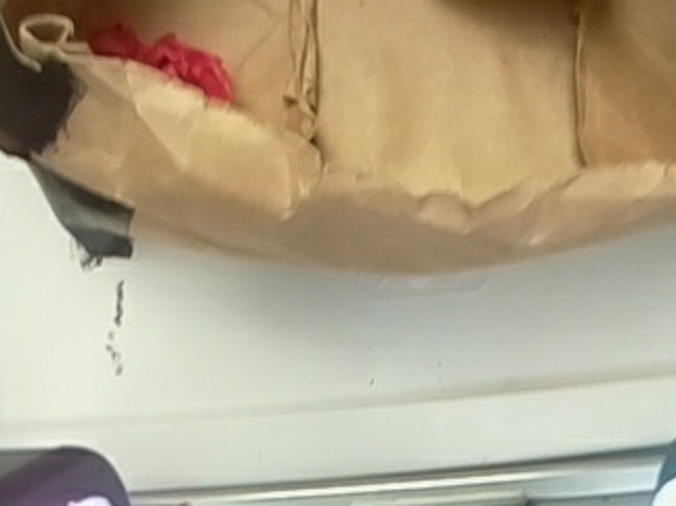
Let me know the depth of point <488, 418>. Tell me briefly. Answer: The scene depth at point <488, 418> is 261mm.
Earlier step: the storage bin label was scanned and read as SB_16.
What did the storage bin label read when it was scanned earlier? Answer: The storage bin label read SB_16.
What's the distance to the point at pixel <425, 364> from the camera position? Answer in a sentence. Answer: The point at pixel <425, 364> appears at a camera distance of 265mm.
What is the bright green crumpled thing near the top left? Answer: The crumpled thing near the top left is pinkish red, not green.
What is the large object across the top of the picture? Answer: It is an open, crumpled container that looks like a brown paper bag.
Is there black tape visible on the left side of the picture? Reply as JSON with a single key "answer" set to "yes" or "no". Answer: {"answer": "yes"}
